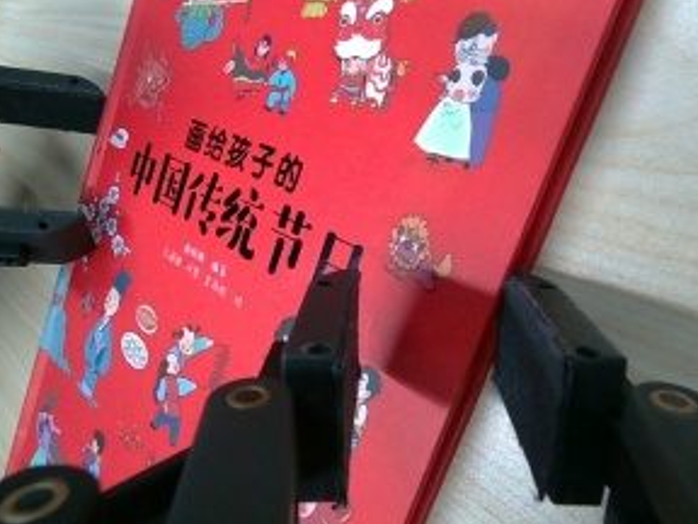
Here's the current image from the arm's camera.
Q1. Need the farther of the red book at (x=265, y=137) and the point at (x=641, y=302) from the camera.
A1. The red book at (x=265, y=137).

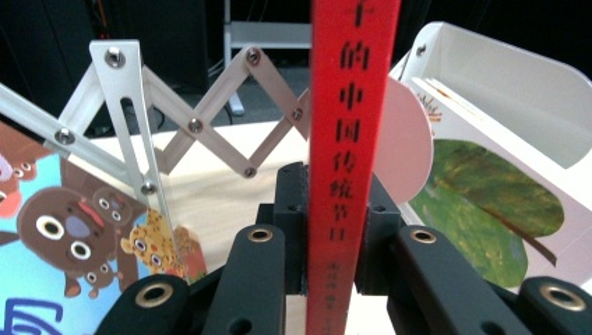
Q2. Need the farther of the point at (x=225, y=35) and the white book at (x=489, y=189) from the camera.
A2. The point at (x=225, y=35).

